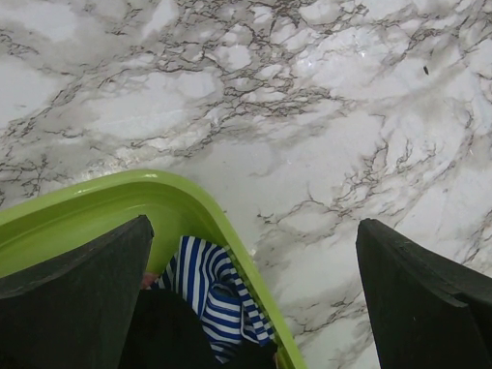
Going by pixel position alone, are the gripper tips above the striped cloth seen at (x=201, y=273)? yes
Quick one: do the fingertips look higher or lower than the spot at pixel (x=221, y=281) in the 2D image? higher
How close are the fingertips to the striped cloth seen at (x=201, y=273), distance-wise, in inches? 6.7 in
